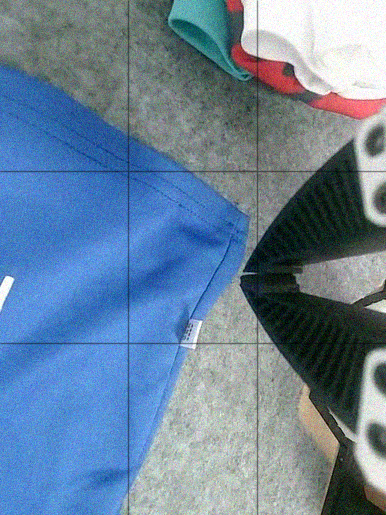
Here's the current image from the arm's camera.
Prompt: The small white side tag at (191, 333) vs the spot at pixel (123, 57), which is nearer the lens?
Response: I'd say the spot at pixel (123, 57).

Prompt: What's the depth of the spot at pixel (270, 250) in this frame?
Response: Maybe 4.6 in.

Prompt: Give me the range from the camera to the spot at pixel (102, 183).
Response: I'd estimate 6.8 in.

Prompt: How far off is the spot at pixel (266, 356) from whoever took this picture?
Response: Depth: 9.2 in.

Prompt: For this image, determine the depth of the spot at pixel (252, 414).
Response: It's roughly 9.1 in from the lens.

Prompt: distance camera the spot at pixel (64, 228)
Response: About 6.6 in from the camera.

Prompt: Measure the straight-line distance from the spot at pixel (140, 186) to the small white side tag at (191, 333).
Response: Somewhere around 3.3 in.

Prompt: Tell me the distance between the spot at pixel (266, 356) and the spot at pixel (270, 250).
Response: I get 5.4 in.

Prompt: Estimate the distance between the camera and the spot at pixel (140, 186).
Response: 7.2 in.

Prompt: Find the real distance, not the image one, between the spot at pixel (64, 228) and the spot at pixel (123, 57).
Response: It's about 3.5 in.

